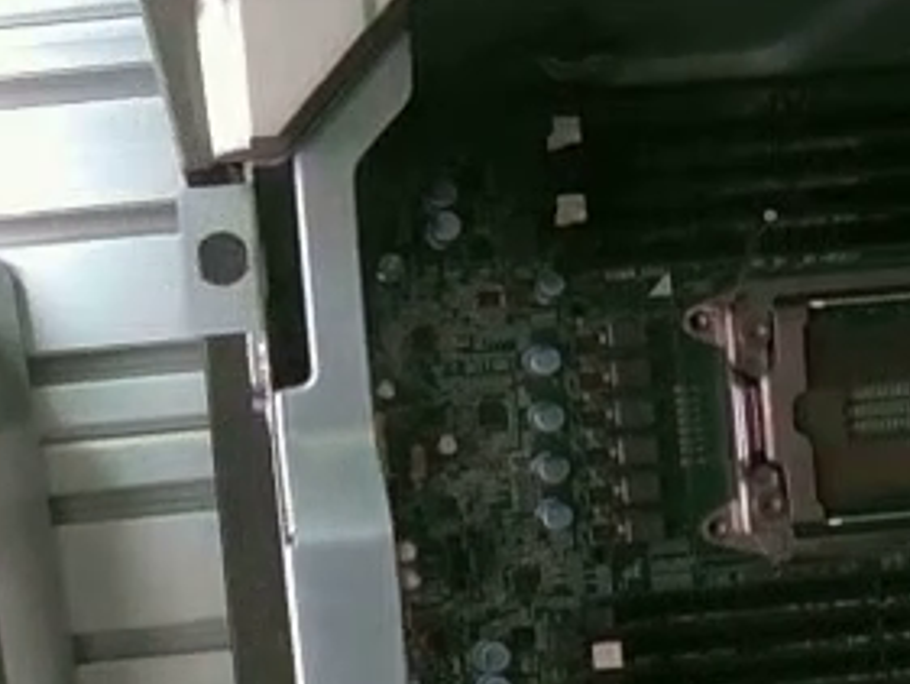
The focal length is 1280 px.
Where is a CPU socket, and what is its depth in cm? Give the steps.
Location: (885, 387)
Edges: (864, 275), (890, 546)
Apparent size = sqrt((890 - 864)^2 + (546 - 275)^2) = 272 px
Real size ≈ 7.4 cm
Distance = focal length * real size / apparent size = 1280 * 7.4 / 272 = 34.8 cm
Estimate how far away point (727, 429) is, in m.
0.345
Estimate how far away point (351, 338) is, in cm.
21.0
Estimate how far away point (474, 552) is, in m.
0.343
